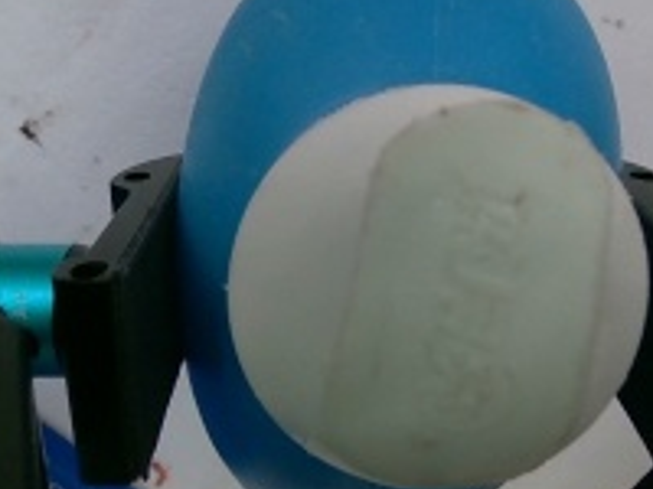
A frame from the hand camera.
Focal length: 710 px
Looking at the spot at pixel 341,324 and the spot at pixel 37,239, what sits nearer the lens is the spot at pixel 341,324.
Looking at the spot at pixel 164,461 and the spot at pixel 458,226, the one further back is the spot at pixel 164,461.
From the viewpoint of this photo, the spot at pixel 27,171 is 10 inches away.
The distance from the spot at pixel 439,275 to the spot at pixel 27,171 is 9 inches.
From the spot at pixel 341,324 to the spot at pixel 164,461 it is 9 inches.
